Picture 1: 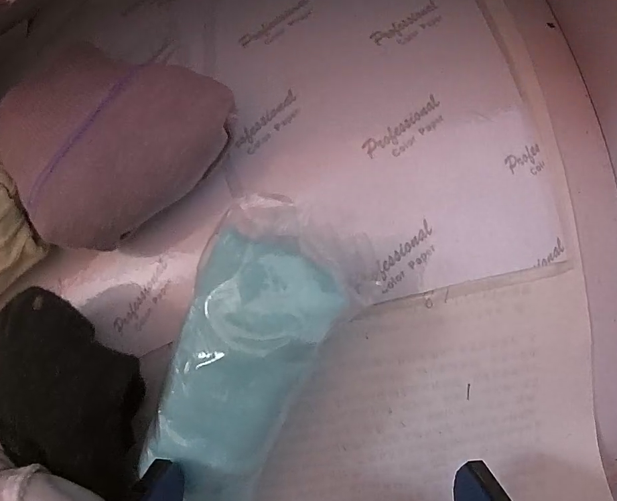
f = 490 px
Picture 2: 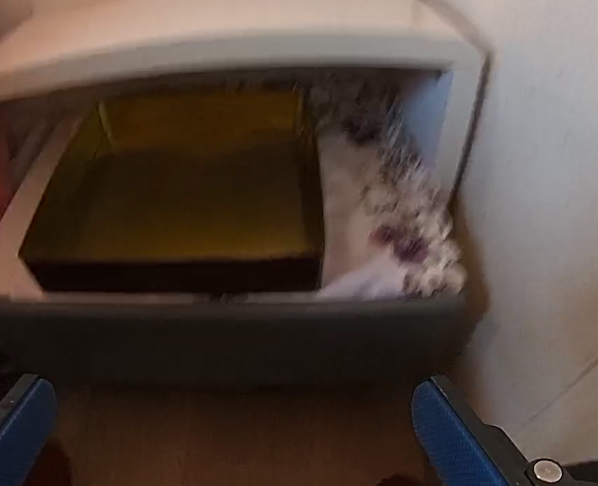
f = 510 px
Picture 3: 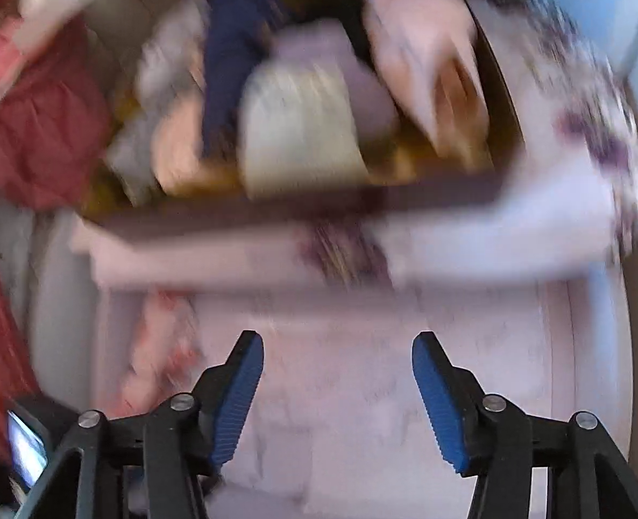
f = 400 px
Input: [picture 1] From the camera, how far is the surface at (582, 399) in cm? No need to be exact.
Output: 15 cm.
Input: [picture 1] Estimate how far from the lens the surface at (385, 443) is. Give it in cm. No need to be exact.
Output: 16 cm.
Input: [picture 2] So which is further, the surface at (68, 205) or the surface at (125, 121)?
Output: The surface at (125, 121).
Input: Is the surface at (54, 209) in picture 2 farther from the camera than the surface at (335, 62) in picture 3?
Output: Yes.
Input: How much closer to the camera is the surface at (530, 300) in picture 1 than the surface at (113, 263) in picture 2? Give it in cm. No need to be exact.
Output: 22 cm.
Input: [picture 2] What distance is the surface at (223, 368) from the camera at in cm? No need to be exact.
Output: 49 cm.
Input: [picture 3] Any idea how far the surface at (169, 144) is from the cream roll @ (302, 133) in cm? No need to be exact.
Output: 13 cm.
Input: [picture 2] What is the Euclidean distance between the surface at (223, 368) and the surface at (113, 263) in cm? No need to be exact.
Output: 19 cm.
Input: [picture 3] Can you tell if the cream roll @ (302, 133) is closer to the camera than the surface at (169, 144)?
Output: Yes.
